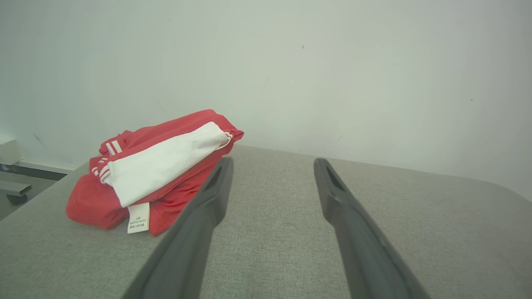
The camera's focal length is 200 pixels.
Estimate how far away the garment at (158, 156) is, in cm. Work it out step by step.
True span ≈ 19.2 cm
Endpoints: (102, 227), (193, 113)
Apparent span = sqrt((193 - 102)^2 + (227 - 113)^2) = 146 px
Depth = focal length * true span / apparent span = 200 * 19.2 / 146 = 26.3 cm
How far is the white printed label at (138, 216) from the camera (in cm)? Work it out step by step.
True span ≈ 3.2 cm
Endpoints: (138, 204), (138, 232)
Apparent span = 232 - 204 = 28 px
Depth = focal length * true span / apparent span = 200 * 3.2 / 28 = 22.9 cm
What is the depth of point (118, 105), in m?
0.639
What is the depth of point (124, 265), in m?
0.206
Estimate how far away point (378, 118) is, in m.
0.644
